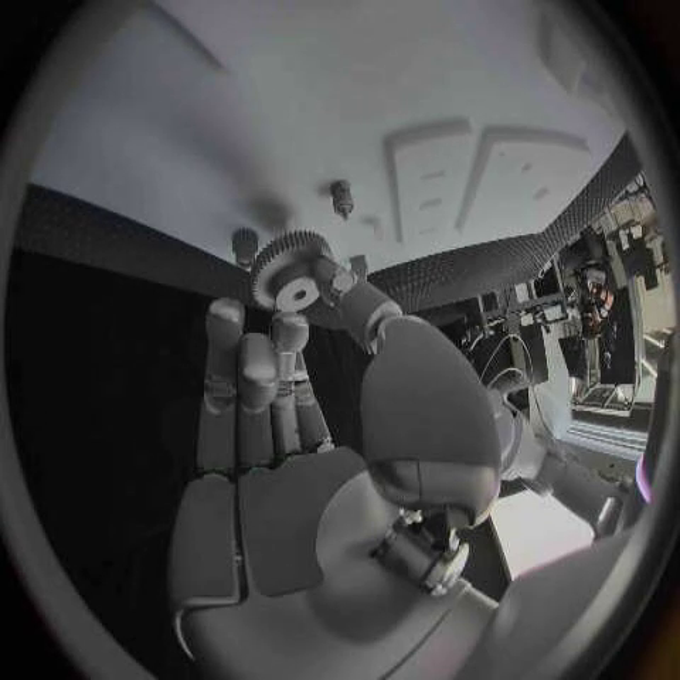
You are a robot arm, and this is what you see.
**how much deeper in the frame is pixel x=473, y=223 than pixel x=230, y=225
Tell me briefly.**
Around 29 mm deeper.

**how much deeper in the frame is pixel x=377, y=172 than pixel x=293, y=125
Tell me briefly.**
Around 35 mm deeper.

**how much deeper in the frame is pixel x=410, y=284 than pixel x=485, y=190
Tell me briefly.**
Around 236 mm deeper.

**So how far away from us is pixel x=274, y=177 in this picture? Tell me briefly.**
99 mm from the camera.

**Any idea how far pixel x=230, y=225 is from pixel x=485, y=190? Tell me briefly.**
~205 mm

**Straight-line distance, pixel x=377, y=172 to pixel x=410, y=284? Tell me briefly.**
Straight line: 266 mm.

